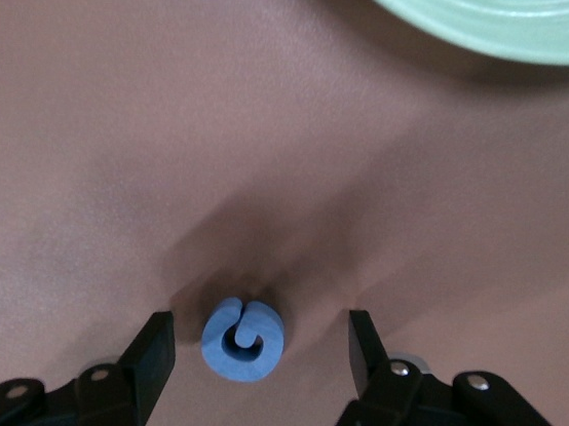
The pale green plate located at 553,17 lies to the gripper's right.
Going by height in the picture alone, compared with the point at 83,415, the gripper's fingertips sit higher.
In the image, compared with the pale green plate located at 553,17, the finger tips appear lower.
